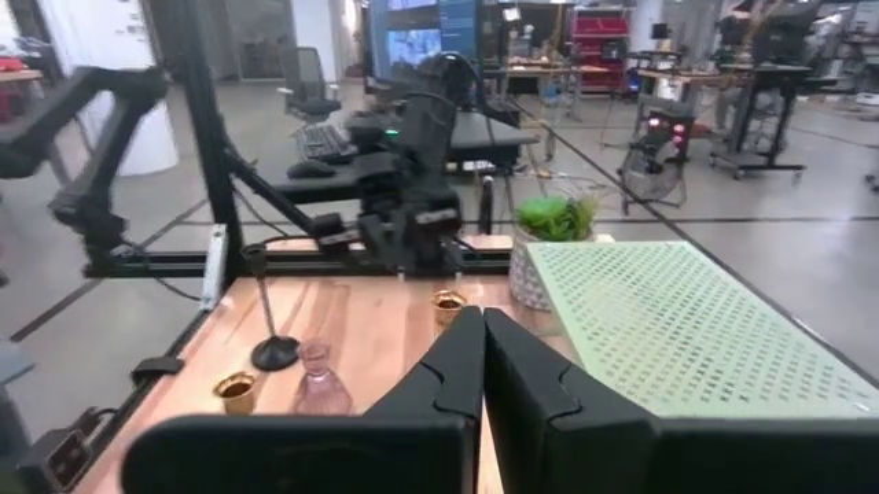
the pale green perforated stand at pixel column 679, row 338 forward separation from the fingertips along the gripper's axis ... 268 millimetres.
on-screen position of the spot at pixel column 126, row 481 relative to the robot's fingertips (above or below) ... Below.
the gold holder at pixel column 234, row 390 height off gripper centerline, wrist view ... Down: 178 millimetres.
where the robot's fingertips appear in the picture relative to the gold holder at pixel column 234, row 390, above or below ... Above.
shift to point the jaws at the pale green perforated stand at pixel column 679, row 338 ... Right: 215 millimetres, down: 171 millimetres.
